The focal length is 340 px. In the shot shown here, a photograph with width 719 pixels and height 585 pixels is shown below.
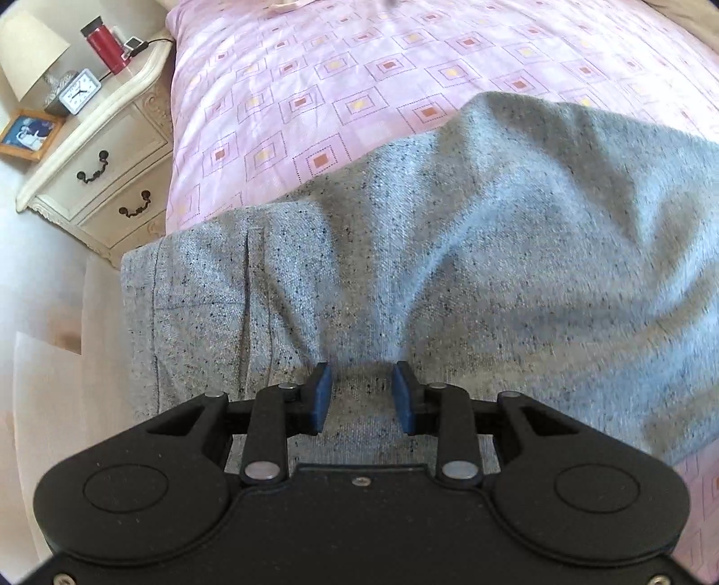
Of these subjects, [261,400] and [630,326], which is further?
[630,326]

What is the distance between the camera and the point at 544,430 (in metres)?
0.077

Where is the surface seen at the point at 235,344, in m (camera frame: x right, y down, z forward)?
(-0.060, 0.023, 0.149)

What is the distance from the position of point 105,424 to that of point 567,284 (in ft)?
3.243

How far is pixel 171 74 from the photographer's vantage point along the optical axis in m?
0.518

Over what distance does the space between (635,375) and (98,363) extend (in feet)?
3.474

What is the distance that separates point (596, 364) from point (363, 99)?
23.8 cm

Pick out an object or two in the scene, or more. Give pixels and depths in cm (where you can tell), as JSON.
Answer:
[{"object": "cream nightstand", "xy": [103, 148], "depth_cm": 53.9}, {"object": "pink patterned sheet", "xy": [360, 67], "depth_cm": 25.1}, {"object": "lamp", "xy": [31, 49]}, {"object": "red bottle", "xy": [105, 43]}, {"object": "clock", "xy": [78, 92]}]

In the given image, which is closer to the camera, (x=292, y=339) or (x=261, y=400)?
(x=261, y=400)

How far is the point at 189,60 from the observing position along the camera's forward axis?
0.379m

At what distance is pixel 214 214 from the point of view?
23.3 centimetres

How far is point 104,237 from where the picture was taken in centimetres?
76.1

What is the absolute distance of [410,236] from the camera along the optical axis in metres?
0.152

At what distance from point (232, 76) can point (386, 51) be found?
0.179 meters

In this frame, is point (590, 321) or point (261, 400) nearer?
point (261, 400)

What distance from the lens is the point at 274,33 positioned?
335 millimetres

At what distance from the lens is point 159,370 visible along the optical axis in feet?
0.498

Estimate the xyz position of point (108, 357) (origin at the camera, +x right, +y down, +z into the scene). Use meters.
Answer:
(-0.733, 0.177, 0.751)
